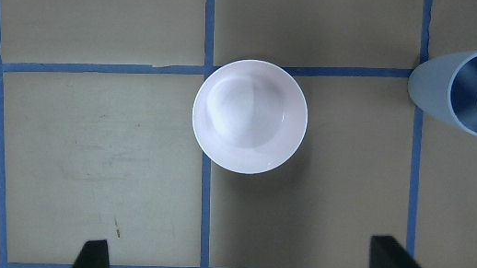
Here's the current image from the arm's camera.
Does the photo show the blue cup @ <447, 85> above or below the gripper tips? above
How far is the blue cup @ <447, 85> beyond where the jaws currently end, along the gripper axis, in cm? 23.0
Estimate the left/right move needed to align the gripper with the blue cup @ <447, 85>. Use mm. right: 208
